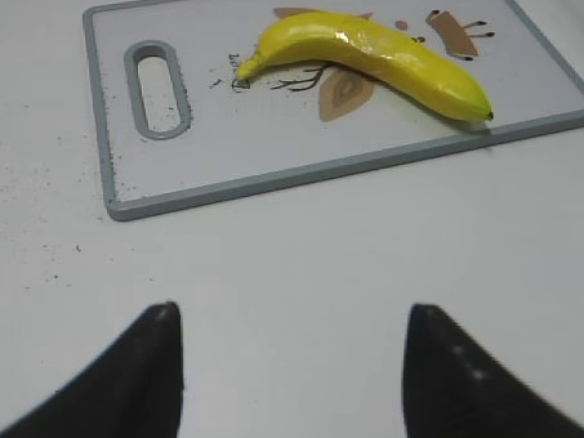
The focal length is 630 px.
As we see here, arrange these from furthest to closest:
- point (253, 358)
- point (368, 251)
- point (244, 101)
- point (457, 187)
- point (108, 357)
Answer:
point (244, 101) → point (457, 187) → point (368, 251) → point (253, 358) → point (108, 357)

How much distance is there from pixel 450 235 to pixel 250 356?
0.471ft

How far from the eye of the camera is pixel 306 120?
17.29 inches

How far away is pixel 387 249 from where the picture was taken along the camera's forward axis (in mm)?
384

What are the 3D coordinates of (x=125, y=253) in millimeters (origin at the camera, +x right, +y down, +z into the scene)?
(-100, 20, 382)

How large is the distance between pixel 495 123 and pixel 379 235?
12.5 centimetres

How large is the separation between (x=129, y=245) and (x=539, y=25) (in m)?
0.367

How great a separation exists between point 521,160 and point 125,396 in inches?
15.35

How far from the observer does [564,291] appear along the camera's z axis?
0.369 meters

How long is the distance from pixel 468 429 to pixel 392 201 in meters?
0.325

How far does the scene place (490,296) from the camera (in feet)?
1.202

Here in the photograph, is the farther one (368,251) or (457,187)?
(457,187)

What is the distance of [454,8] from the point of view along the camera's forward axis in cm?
51.5

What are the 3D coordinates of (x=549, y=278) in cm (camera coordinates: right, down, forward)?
(14.9, 3.4, 37.3)

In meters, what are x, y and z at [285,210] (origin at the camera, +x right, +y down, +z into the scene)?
(-0.004, -0.005, 0.401)

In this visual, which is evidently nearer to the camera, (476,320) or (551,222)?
(476,320)

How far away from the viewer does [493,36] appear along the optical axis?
1.621ft

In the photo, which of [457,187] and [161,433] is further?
[457,187]

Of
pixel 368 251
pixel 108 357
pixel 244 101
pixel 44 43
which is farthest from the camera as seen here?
pixel 44 43

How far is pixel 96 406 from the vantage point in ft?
0.271

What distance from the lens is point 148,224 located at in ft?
1.295

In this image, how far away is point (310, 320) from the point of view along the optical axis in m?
0.356

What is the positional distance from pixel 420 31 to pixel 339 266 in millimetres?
226
